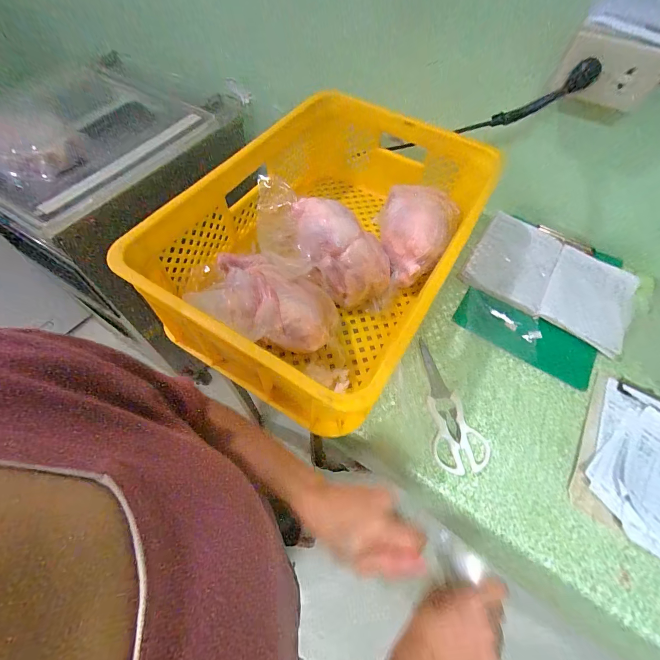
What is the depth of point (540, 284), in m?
0.585
